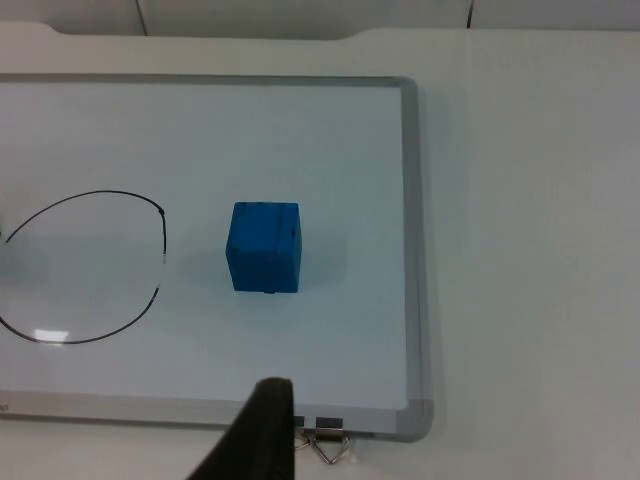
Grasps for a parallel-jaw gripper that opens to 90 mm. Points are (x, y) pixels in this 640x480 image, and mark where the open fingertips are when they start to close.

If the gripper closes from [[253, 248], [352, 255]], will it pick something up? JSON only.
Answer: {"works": false, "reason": "finger_hits_object"}

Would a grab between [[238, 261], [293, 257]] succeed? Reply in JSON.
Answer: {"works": false, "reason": "too_narrow"}

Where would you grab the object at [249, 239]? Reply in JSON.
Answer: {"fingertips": [[221, 251], [312, 253]]}

